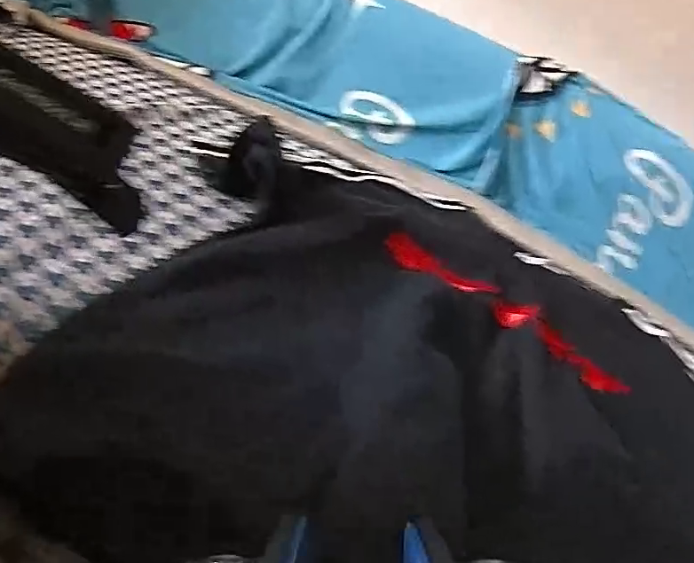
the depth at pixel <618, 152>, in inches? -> The camera is 24.9 inches from pixel <618, 152>.
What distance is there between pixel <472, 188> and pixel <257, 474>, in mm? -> That's roughly 458 millimetres.
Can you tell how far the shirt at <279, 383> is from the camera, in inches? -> Approximately 12.7 inches.
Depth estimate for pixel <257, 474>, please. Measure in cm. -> Roughly 26.7 centimetres.
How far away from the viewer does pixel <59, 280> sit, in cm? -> Estimated at 33.3 centimetres.
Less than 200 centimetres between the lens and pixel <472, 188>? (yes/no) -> Yes
